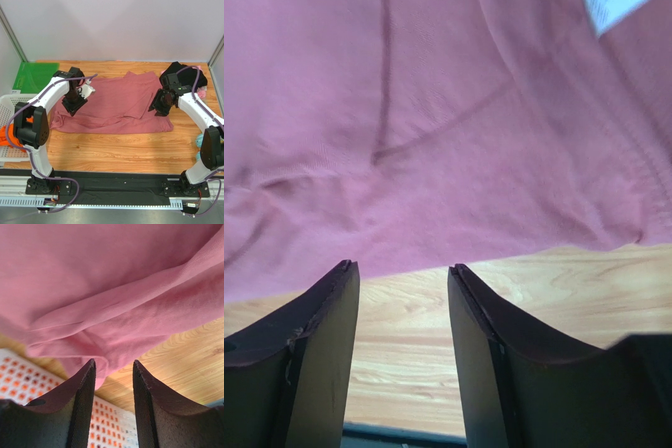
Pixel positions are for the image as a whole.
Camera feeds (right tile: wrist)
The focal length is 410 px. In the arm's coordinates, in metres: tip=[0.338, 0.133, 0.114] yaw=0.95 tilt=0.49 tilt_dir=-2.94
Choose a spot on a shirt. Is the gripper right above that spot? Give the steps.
Shirt: pixel (336, 119)
Where the gripper would land: (465, 165)
Gap right in the image ≈ -0.078 m
Gap up in the image ≈ 0.019 m
Image right, in the arm's axes = (cos(yaw), sin(yaw)) = (cos(0.95), sin(0.95)) = (0.582, 0.813)
Image up, in the arm's axes = (-sin(yaw), cos(yaw)) = (-0.813, 0.582)
Move = gap right · image right + gap up · image up = -0.078 · (0.582, 0.813) + 0.019 · (-0.813, 0.582) = (-0.061, -0.052) m
Goal = tip + move = (0.338, 0.133) + (-0.061, -0.052) = (0.277, 0.081) m
Length of the move = √((-0.061)² + (-0.052)²) = 0.080 m
Lined up (within 0.02 m)? 0.080 ≥ 0.02, so no
